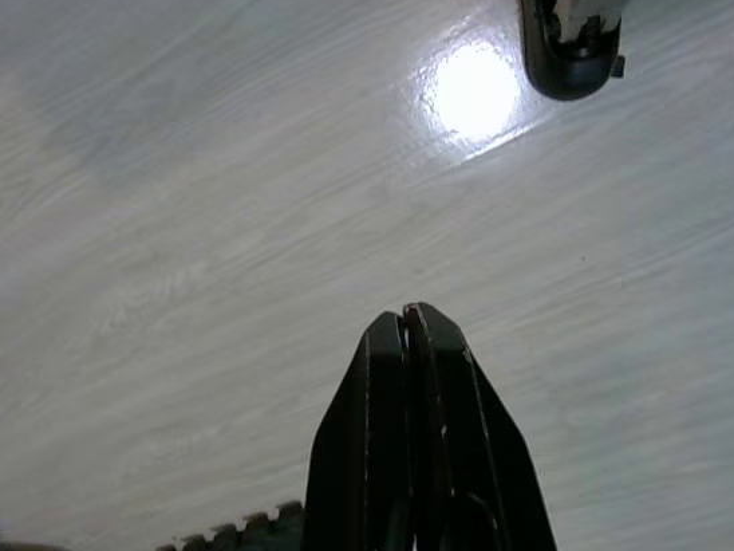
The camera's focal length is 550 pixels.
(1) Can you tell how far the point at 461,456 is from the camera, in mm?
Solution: 68 mm
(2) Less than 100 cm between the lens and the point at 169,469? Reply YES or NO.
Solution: YES
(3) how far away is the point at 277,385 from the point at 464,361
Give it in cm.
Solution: 52.7 cm
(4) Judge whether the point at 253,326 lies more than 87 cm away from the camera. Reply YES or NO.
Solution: NO
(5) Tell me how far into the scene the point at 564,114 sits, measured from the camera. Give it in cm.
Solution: 43.2 cm
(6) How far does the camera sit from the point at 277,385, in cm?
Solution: 58.5 cm
